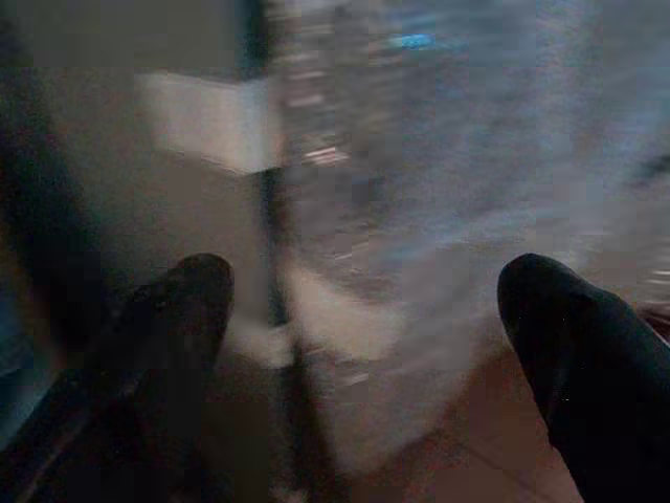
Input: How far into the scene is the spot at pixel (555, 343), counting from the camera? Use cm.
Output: 7.3 centimetres
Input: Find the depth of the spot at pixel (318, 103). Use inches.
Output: 5.8 inches
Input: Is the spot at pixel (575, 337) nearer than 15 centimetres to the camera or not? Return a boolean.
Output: true
